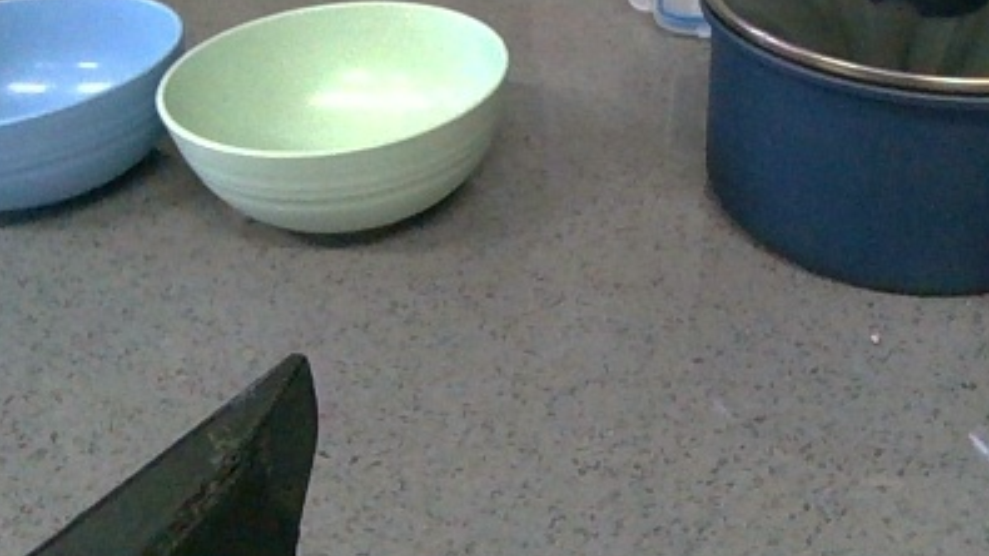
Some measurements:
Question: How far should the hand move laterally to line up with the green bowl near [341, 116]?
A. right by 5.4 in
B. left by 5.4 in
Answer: B

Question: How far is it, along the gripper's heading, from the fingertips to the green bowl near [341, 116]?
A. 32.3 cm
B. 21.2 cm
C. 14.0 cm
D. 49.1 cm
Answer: A

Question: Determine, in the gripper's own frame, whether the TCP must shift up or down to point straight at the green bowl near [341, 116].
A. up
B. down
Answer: B

